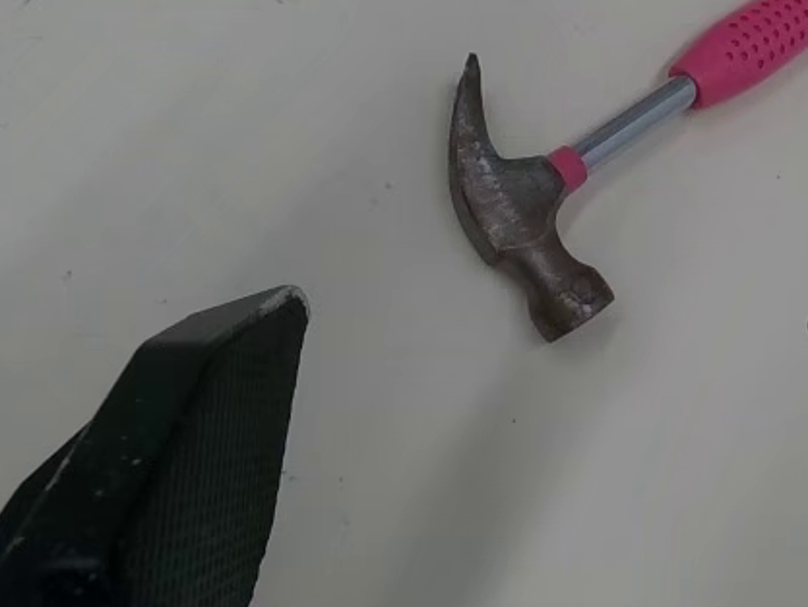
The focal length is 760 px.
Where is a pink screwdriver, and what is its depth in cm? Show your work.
Position in the image: (743, 49)
Endpoints: (714, 25), (754, 85)
Apparent size = √((754 − 714)² + (85 − 25)²) = 72 px
Real size ≈ 2.1 cm
Depth = focal length × real size ÷ apparent size = 760 × 2.1 ÷ 72 = 22.2 cm
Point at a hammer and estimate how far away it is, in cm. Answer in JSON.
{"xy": [504, 198], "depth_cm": 18.7}
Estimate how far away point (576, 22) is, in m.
0.220
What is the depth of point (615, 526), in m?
0.183
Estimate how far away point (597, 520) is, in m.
0.183
